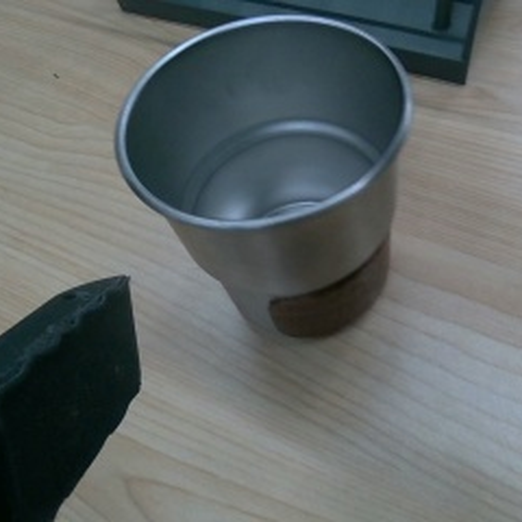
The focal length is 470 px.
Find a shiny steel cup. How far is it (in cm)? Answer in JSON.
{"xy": [266, 116], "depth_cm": 16.8}
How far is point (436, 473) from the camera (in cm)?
15.2
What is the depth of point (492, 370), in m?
0.167
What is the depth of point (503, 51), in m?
0.251
